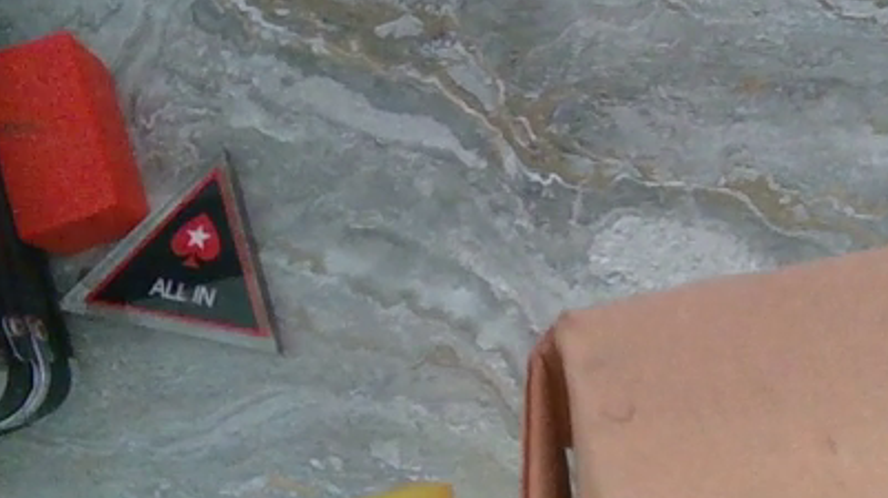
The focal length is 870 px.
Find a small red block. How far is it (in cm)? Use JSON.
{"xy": [49, 94], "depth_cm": 26.0}
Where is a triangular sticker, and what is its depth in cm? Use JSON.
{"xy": [182, 275], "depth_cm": 27.3}
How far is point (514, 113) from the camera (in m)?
0.300
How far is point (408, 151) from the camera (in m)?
0.295
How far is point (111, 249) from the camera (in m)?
0.274
